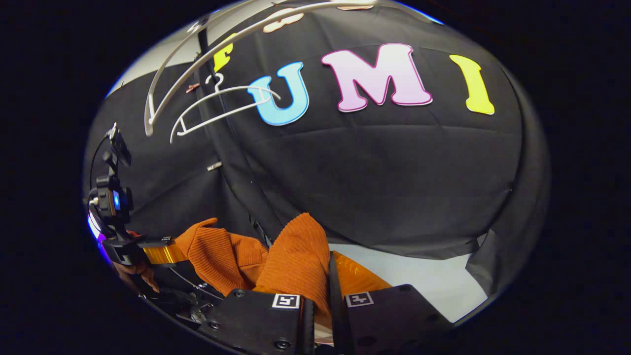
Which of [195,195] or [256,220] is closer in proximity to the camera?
[195,195]

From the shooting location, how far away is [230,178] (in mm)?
968

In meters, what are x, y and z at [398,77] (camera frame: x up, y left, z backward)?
(0.400, -0.276, -0.366)

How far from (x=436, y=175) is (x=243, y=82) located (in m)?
1.02

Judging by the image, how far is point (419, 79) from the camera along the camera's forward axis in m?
0.33

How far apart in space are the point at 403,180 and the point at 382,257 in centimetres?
77.2

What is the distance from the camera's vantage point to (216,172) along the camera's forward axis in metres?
0.91

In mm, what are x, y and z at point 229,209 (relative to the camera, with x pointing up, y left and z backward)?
(-232, 651, -1038)

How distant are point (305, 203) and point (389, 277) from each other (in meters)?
0.85

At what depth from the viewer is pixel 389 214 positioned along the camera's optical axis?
722 mm

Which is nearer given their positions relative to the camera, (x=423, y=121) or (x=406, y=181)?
(x=423, y=121)

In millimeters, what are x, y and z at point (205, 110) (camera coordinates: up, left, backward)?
(544, 741, -755)

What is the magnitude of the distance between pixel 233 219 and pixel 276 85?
1.07 m

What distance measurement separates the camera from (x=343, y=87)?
18.79 inches

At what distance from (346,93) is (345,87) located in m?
0.03

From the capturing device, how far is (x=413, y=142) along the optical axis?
1.553 feet

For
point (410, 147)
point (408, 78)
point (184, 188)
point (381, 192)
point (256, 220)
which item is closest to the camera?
point (408, 78)

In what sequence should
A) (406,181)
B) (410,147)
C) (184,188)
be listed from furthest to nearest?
(184,188), (406,181), (410,147)

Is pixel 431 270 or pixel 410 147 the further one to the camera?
pixel 431 270

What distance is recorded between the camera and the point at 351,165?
2.123ft

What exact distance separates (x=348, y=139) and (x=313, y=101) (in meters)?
0.23

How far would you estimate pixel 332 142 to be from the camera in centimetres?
62.0

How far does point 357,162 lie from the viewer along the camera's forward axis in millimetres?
628
